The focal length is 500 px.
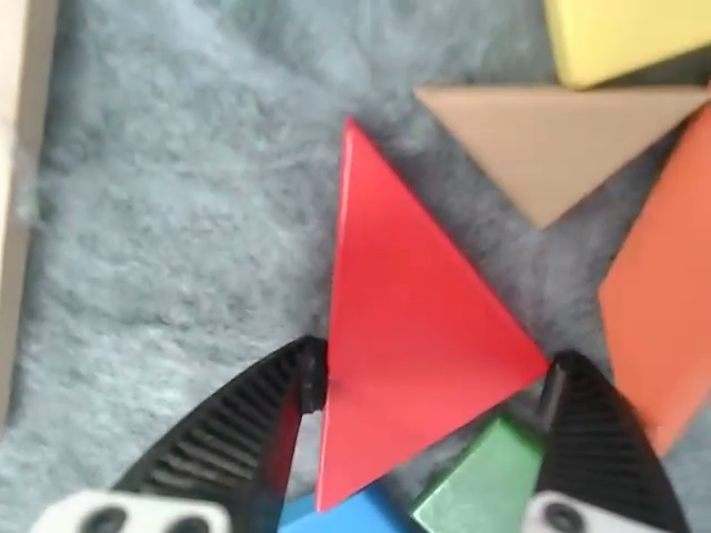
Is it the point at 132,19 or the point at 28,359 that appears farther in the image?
the point at 28,359

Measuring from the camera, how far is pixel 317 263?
10.8 centimetres

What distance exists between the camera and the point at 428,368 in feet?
0.369

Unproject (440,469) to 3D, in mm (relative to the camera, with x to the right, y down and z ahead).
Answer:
(20, 54, 133)

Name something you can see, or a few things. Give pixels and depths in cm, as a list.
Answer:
- tan triangle (556, 138): 8.7 cm
- red triangle (411, 334): 10.8 cm

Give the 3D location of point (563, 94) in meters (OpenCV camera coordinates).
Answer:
(0.033, -0.029, 0.084)

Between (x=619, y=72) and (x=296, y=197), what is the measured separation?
6.1 cm

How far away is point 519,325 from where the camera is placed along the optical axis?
109 mm

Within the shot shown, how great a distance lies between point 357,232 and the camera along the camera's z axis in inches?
3.83

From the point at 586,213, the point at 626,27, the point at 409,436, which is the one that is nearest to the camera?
the point at 626,27

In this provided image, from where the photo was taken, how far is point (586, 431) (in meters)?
0.090

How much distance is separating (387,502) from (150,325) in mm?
77

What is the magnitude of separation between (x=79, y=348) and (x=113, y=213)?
0.037 meters

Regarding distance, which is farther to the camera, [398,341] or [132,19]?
[398,341]

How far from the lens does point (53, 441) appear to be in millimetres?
134

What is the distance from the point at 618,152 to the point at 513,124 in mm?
19

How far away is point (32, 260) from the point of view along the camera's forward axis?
110mm

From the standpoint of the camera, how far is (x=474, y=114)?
8.5 centimetres
